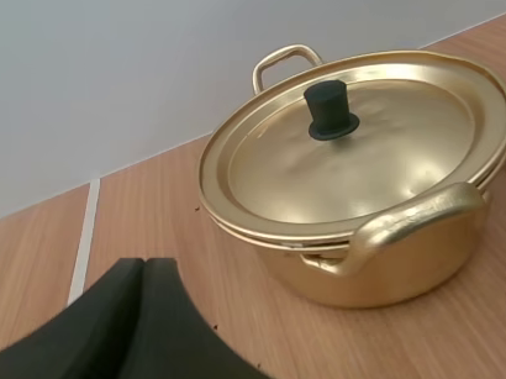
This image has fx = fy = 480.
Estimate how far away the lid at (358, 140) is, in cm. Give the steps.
Actual span ≈ 16.3 cm
Endpoints: (205, 205), (501, 81)
Span in pixels = √((501 − 205)² + (205 − 81)²) = 321 px
Depth = focal length × actual span / span in pixels = 480 × 16.3 / 321 = 24.4 cm
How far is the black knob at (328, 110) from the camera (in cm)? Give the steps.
Actual span ≈ 3.0 cm
Endpoints: (319, 83), (337, 137)
Span in pixels = √((337 − 319)² + (137 − 83)²) = 57 px
Depth = focal length × actual span / span in pixels = 480 × 3.0 / 57 = 25.3 cm
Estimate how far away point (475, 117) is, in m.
0.229
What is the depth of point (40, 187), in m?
0.496
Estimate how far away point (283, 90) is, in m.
0.325
